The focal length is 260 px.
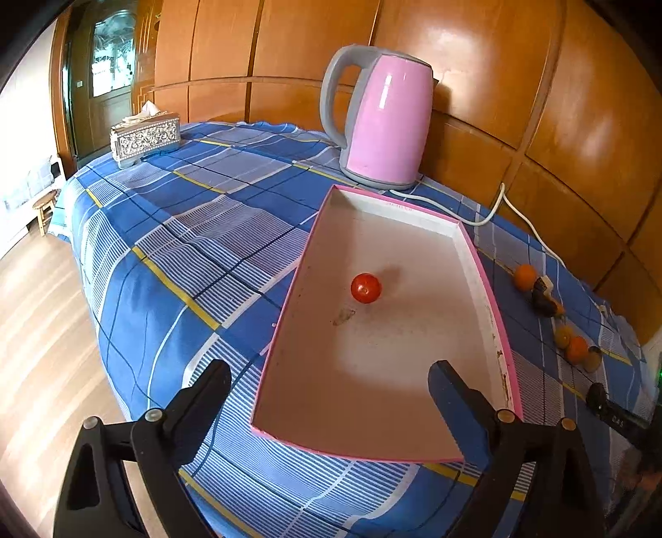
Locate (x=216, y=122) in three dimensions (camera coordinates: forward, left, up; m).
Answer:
(0.658, 0.379, 0.559)

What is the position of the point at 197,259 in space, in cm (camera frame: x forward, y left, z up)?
(22.5, 12.9, 2.8)

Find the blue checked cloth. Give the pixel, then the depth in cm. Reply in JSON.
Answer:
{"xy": [186, 232], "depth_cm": 25.1}

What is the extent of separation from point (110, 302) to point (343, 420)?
26.6 cm

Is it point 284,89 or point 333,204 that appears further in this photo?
point 284,89

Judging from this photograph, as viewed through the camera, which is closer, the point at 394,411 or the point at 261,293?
the point at 394,411

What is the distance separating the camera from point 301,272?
20.6 centimetres

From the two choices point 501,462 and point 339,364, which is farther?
point 339,364

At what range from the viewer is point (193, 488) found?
150 mm

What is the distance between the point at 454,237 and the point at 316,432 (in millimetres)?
300

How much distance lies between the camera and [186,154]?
438 millimetres

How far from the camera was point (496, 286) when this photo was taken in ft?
0.939

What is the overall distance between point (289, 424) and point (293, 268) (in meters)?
0.141

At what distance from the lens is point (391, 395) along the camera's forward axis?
166 millimetres

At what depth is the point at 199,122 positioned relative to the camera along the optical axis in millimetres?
647

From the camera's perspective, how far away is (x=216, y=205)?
0.300 meters

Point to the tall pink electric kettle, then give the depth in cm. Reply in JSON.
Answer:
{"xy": [389, 120], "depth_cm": 32.1}

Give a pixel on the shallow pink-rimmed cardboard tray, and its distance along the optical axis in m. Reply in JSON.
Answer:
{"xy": [488, 290], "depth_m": 0.225}

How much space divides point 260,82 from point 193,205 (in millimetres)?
568

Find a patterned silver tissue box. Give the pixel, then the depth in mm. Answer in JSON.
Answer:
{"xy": [145, 139], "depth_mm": 377}

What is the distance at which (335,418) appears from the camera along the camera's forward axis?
5.91 inches
